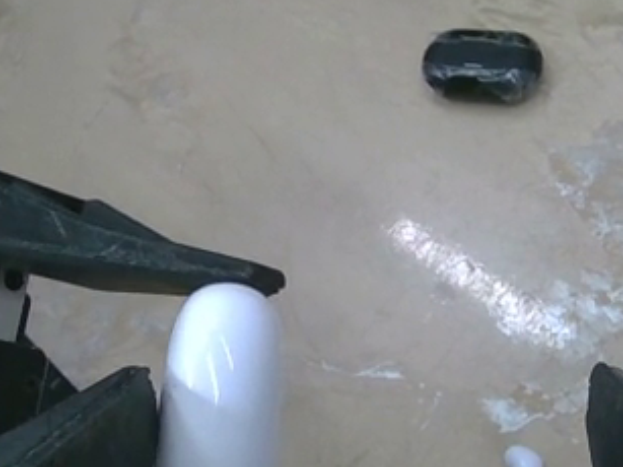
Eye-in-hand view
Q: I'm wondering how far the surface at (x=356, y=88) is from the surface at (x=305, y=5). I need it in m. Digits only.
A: 0.078
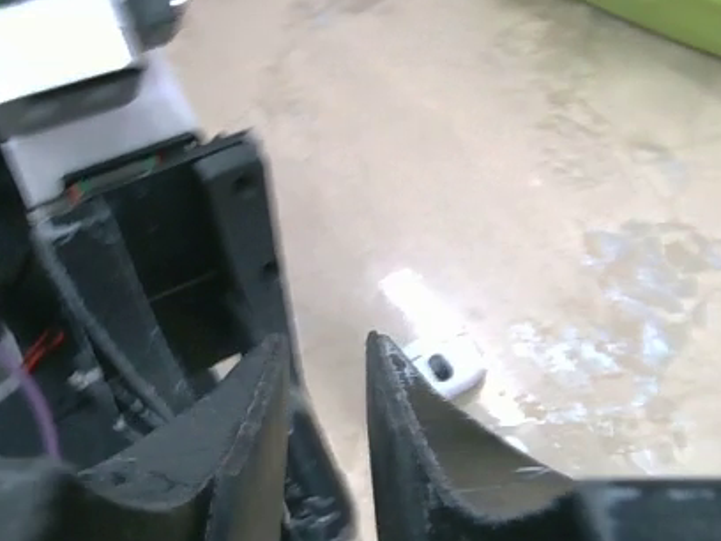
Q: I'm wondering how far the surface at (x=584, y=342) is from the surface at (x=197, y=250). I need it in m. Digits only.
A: 0.295
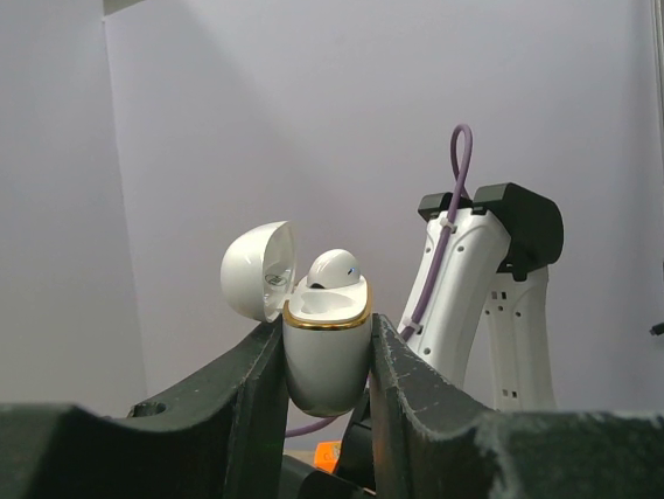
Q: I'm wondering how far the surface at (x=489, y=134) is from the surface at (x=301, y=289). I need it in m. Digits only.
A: 0.706
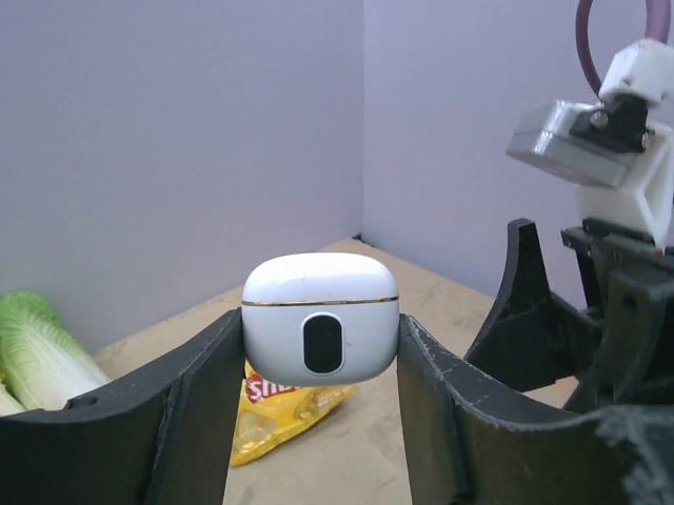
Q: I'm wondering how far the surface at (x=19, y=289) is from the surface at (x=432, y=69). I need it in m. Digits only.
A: 0.746
